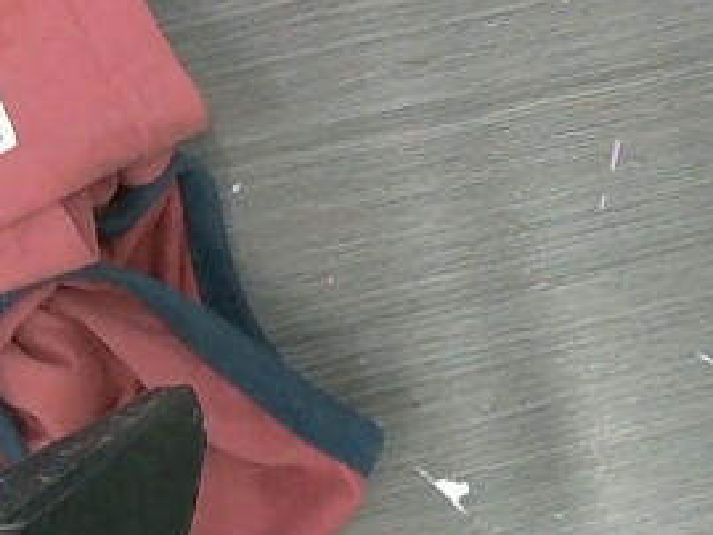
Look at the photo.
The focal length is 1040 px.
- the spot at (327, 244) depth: 0.362 metres.
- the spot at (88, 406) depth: 0.325 metres.
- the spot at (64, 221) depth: 0.305 metres.
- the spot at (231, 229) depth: 0.367 metres.
